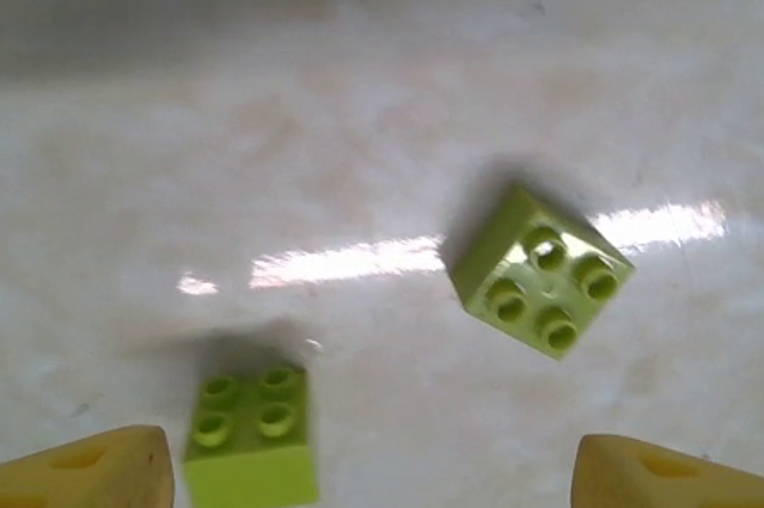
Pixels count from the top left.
Q: From fingertips to the small lime-green studded plastic brick at pixel (249, 461), what's the distance?
A: ~78 millimeters.
